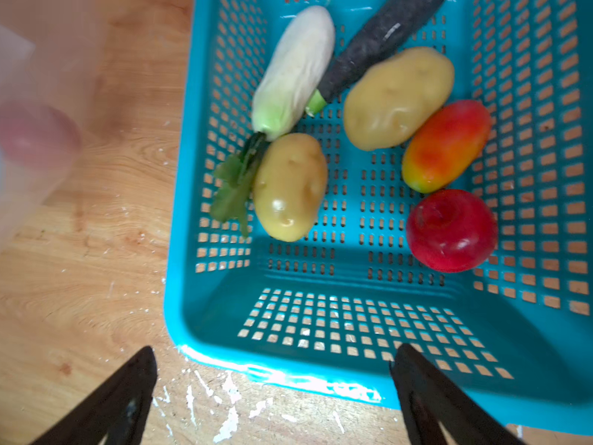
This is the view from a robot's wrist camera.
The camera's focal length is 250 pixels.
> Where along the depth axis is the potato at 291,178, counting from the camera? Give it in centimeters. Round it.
21 centimeters
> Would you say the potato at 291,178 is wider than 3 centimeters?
yes
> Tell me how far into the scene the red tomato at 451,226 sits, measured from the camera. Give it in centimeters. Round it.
18 centimeters
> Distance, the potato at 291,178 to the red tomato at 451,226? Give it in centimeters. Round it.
13 centimeters
